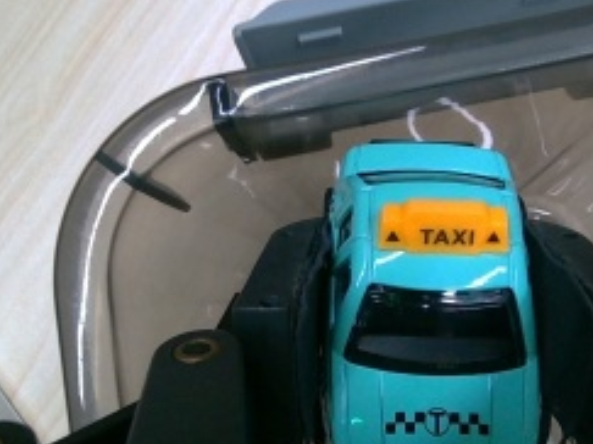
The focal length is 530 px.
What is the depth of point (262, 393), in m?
0.08
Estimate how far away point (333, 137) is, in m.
0.10
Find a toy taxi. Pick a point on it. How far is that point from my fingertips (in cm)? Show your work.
Where the fingertips would meet: at (426, 267), depth ≈ 11.2 cm
Toy taxi: at (433, 372), depth ≈ 8.6 cm
Forward = object depth - fingertip depth = 8.6 - 11.2 = -2.6 cm
Right of the fingertips ≈ -0.1 cm
Down from the fingertips ≈ 1.5 cm
Straight-line distance = sqrt(forward^2 + right^2 + down^2) = sqrt((-2.6)^2 + (-0.1)^2 + 1.5^2) = 3.0 cm
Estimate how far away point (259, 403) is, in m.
0.08
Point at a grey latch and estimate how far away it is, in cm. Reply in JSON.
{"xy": [394, 10], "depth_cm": 11.2}
